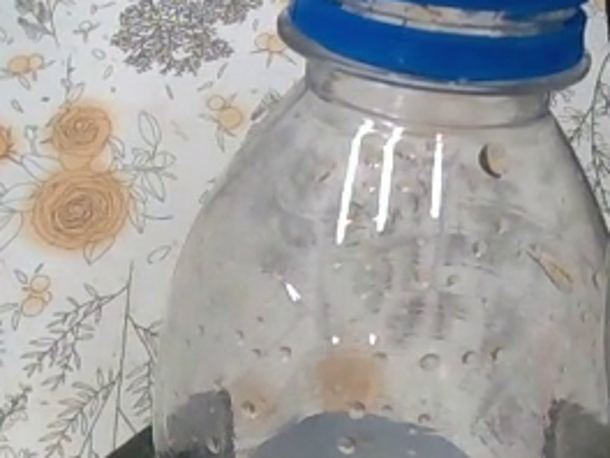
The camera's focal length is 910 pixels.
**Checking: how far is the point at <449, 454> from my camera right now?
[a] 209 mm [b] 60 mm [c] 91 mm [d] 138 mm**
c

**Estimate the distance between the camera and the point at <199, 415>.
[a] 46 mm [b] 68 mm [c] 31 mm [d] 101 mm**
d

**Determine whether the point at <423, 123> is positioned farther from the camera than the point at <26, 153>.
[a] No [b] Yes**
a

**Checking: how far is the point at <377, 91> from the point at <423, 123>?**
5 mm

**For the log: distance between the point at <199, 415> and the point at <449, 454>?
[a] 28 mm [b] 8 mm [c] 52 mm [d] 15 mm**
a

